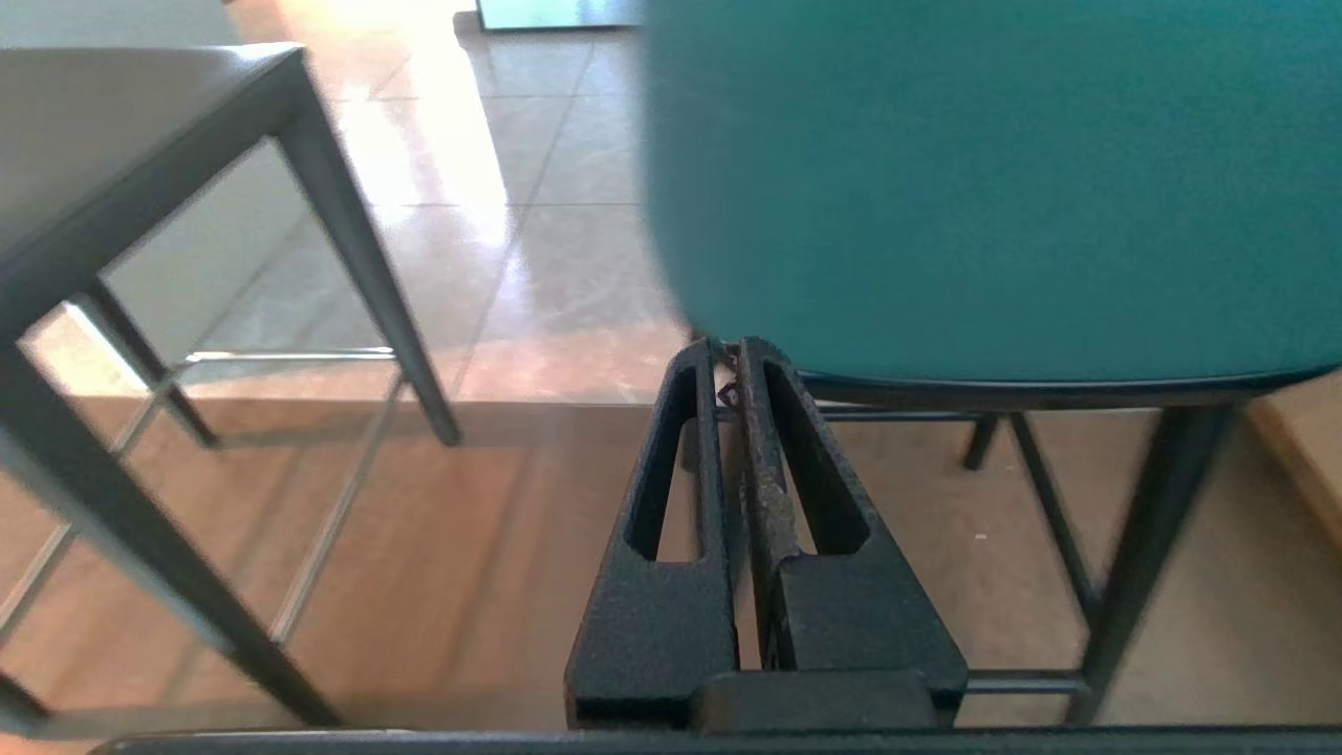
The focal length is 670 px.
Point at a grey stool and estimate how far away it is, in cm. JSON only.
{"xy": [128, 122], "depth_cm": 49.3}
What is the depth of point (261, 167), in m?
1.346
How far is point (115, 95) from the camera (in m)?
0.524
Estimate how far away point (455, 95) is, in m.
1.816
